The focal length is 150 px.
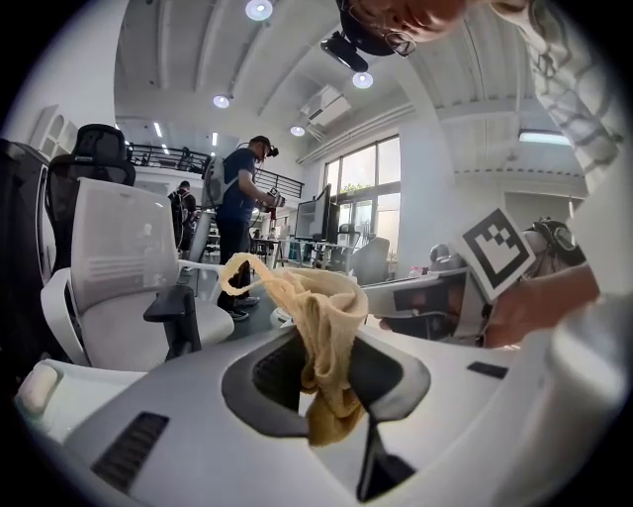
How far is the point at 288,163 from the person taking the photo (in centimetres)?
590.7

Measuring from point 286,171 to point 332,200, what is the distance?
2.466 m

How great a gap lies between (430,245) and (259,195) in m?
3.517

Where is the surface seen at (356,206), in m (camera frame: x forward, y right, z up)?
(4.804, 1.281, 1.576)

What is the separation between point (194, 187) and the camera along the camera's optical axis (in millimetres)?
3829

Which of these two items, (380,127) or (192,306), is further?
(380,127)

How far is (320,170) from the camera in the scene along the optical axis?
5.731 meters

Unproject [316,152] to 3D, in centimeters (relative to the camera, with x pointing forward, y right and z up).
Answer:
(533.6, -8.9, 402.2)

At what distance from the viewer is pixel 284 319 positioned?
0.562 metres

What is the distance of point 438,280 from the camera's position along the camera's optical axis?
0.366 feet

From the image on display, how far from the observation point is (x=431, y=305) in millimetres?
119

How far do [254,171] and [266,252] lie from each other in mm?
2242

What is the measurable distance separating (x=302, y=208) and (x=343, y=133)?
169.34 inches

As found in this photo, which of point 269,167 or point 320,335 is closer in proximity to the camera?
point 320,335

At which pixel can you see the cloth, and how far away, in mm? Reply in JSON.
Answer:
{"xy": [321, 326], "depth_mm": 86}

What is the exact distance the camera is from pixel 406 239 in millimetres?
3338

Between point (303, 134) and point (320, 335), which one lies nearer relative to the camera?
point (320, 335)

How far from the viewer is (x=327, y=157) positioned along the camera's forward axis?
5397 mm
